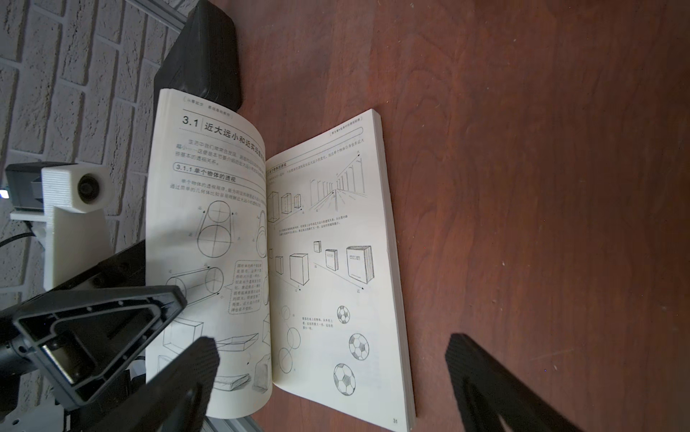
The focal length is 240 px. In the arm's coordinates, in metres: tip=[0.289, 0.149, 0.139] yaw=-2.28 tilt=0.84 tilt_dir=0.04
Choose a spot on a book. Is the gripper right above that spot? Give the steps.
Book: at (305, 293)
Spot straight below the gripper: (433, 293)
Error right in the image ≈ -0.133 m
Error up in the image ≈ -0.014 m
Image right, in the arm's axes = (cos(yaw), sin(yaw)) = (cos(-2.28), sin(-2.28)) = (-0.651, -0.759)
Image up, in the arm's axes = (-sin(yaw), cos(yaw)) = (0.759, -0.651)
Move = error right × image right + error up × image up = -0.133 × (-0.651, -0.759) + (-0.014) × (0.759, -0.651) = (0.076, 0.110) m
Goal = tip + move = (0.289, 0.149) + (0.076, 0.110) = (0.365, 0.259) m
Distance to move = √(0.076² + 0.110²) = 0.134 m
Lined up (within 0.02 m)? 0.134 ≥ 0.02, so no
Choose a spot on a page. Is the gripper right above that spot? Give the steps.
Page: at (207, 167)
Spot straight below the gripper: (433, 293)
Error right in the image ≈ -0.160 m
Error up in the image ≈ 0.101 m
Image right, in the arm's axes = (cos(yaw), sin(yaw)) = (cos(-2.28), sin(-2.28)) = (-0.651, -0.759)
Image up, in the arm's axes = (-sin(yaw), cos(yaw)) = (0.759, -0.651)
Move = error right × image right + error up × image up = -0.160 × (-0.651, -0.759) + 0.101 × (0.759, -0.651) = (0.181, 0.056) m
Goal = tip + move = (0.289, 0.149) + (0.181, 0.056) = (0.470, 0.205) m
Distance to move = √(0.181² + 0.056²) = 0.189 m
Lined up (within 0.02 m)? 0.189 ≥ 0.02, so no
